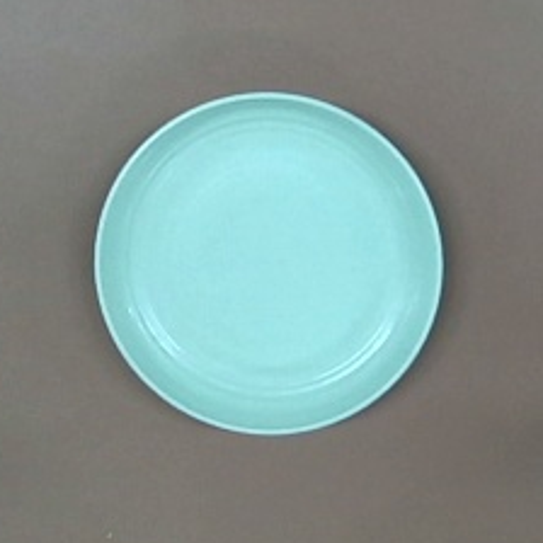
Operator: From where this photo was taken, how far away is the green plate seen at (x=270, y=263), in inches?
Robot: About 21.9 inches.
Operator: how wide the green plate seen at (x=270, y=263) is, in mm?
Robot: About 199 millimetres.
